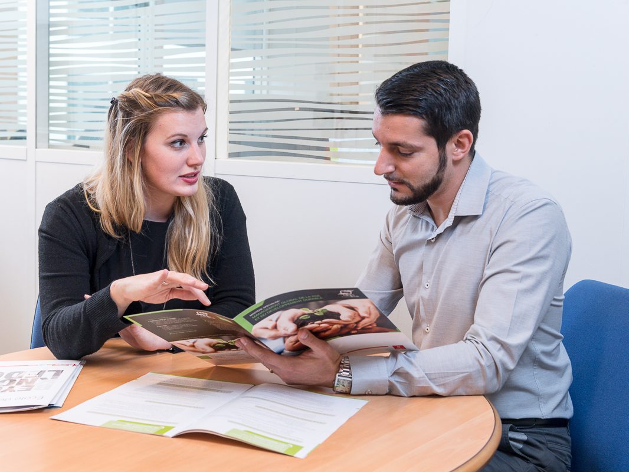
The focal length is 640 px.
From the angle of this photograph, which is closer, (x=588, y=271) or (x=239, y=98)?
(x=588, y=271)

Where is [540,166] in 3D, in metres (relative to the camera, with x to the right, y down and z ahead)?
(0.77, -0.24, 2.20)

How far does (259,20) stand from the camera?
2.79 metres

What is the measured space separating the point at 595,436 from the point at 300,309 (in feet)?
2.47

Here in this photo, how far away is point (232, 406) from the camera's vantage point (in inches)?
47.4

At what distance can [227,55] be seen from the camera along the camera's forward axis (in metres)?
2.85

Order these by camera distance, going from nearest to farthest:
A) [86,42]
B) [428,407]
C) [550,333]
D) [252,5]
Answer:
[428,407]
[550,333]
[252,5]
[86,42]

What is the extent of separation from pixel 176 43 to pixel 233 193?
131cm

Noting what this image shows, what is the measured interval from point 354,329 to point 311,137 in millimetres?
1598

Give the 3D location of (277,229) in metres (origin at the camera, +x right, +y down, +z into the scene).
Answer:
(-0.16, -0.03, 2.76)

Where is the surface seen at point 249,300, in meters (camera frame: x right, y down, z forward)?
(-0.19, 0.19, 1.90)

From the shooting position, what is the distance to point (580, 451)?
1464 millimetres

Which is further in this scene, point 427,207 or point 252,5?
point 252,5

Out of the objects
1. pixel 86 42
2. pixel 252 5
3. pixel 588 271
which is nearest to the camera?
pixel 588 271

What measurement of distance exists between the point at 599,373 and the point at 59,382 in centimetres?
119

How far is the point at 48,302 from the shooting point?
1.63 metres

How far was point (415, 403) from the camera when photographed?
1.29 meters

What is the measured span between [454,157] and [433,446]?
0.78 metres

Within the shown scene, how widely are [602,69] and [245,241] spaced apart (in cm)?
127

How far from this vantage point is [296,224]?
8.93 feet

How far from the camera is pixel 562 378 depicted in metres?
1.50

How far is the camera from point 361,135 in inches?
103

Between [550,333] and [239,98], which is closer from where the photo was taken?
[550,333]
